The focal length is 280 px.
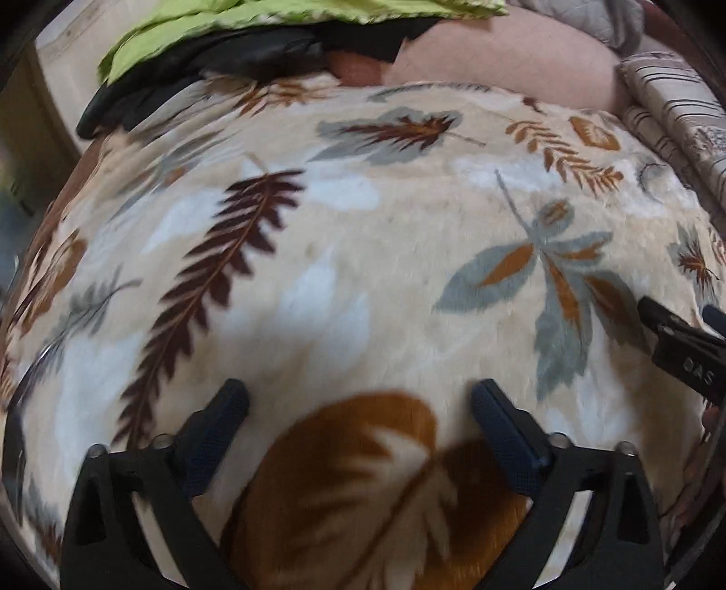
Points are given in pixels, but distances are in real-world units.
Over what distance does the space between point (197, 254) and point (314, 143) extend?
14.0cm

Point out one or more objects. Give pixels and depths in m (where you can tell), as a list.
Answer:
- lime green cloth [261,10]
- fuzzy leaf-print blanket [399,236]: 0.148 m

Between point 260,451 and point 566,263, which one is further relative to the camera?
point 566,263

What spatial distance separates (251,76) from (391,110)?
0.200 m

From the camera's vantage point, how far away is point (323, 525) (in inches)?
2.96

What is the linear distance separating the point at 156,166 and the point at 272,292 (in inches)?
10.55

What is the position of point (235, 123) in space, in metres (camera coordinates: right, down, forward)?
(-0.153, -0.216, 0.262)

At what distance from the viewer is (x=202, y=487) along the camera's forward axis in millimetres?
60

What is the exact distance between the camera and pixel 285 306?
128 mm

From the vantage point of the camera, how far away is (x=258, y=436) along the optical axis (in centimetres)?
9.5

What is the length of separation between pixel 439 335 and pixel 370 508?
0.077 metres

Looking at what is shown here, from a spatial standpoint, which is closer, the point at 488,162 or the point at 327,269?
the point at 327,269

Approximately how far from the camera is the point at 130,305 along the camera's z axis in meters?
0.129

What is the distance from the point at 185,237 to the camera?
0.497 feet

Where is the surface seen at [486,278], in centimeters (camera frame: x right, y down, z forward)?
(6.4, -1.2, 13.2)

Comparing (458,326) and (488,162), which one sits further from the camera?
(488,162)

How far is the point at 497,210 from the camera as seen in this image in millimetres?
156

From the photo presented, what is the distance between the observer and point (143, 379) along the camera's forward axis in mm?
106
